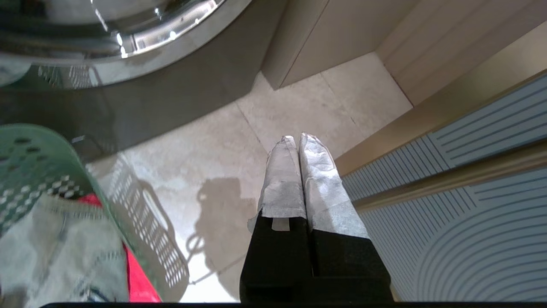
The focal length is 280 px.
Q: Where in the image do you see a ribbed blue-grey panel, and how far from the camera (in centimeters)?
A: (x=470, y=205), 43 cm
